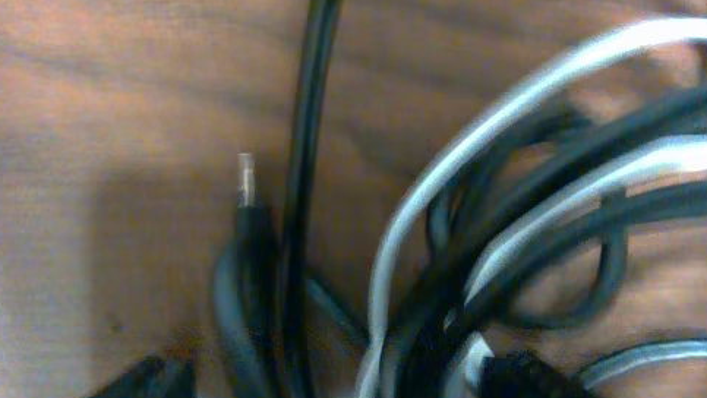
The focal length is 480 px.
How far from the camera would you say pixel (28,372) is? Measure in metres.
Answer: 0.090 m.
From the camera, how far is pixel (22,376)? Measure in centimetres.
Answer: 9.0 cm.
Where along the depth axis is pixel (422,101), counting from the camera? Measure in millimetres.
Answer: 103 mm.
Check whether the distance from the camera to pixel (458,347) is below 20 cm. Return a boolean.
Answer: True
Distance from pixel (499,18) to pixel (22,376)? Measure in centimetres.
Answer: 12.4 cm.
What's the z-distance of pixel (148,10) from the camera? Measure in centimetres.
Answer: 9.3 cm.
